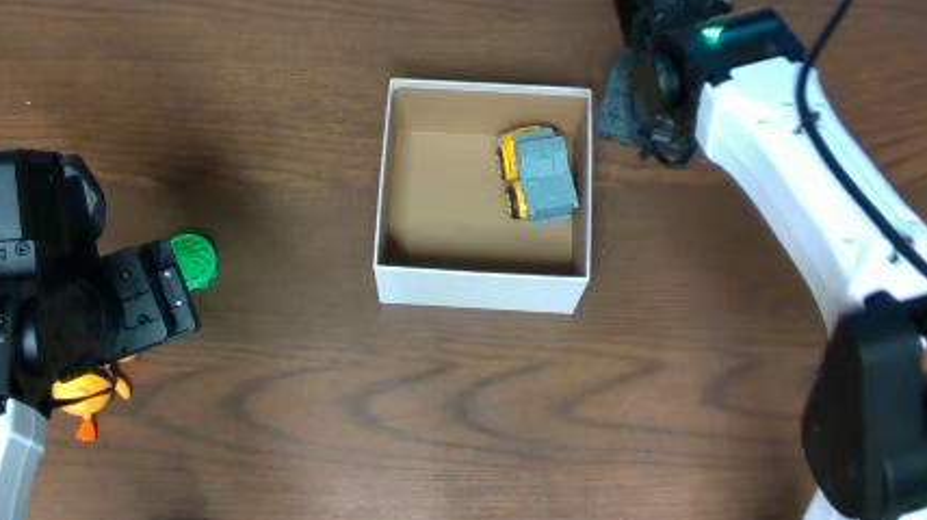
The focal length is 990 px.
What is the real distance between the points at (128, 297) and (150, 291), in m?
0.015
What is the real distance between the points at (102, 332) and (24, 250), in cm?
10.1
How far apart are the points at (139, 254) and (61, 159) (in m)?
0.098
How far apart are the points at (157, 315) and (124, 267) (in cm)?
3.7
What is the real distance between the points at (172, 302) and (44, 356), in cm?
18.2
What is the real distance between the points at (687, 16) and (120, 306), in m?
0.417
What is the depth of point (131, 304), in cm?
63.3
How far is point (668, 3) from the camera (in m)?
0.659
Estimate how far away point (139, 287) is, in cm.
63.3
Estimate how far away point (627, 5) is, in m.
0.690
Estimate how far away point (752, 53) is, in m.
0.589
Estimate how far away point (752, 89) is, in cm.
56.9
